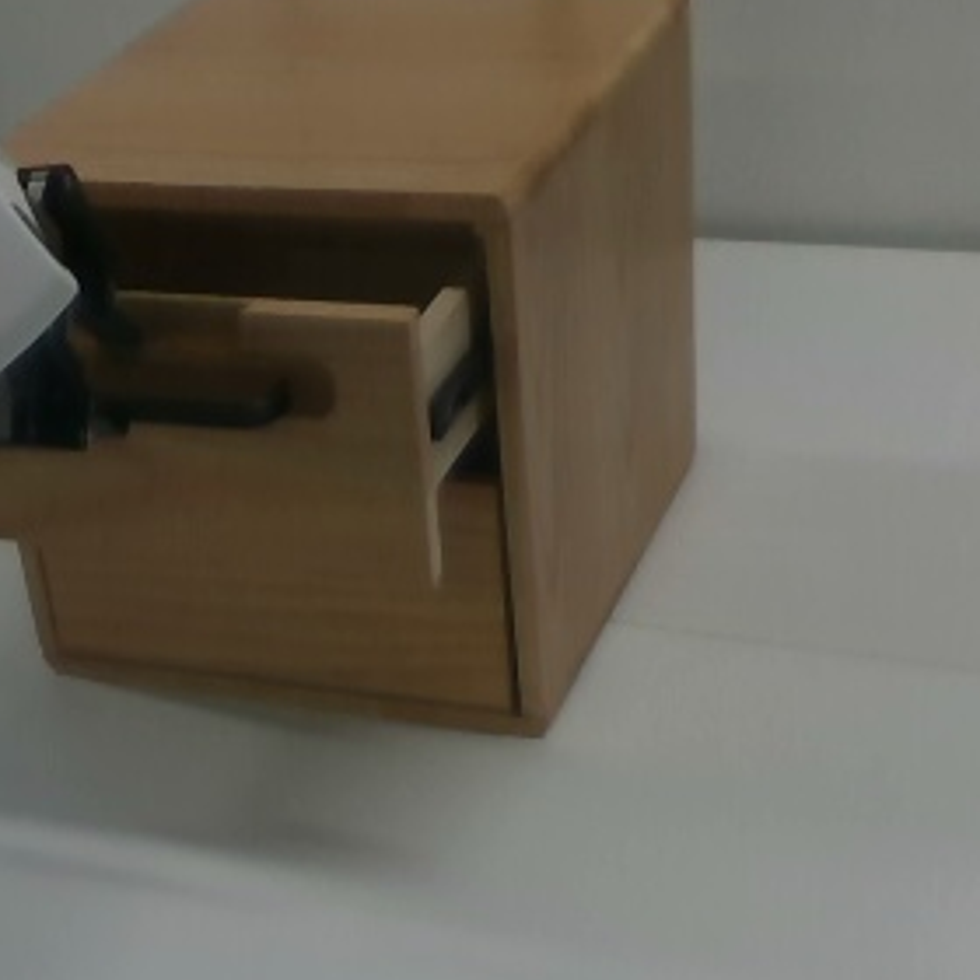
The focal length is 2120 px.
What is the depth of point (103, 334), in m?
1.067
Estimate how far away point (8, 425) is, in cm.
96.1
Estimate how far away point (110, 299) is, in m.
1.036
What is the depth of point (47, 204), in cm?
99.0
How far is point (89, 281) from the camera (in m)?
1.004
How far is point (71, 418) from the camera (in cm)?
101.1
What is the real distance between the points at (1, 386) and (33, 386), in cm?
4.3
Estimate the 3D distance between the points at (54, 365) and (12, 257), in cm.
15.5
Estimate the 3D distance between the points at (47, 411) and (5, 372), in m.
0.056
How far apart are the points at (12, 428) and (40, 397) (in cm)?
5.7
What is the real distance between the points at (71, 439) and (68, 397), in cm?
2.1
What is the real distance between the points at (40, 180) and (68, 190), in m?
0.014
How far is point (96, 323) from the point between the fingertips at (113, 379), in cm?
3.0
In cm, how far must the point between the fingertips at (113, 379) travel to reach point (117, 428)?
3.0
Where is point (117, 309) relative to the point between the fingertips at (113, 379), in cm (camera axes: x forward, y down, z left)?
-2.3, -3.1, -0.3
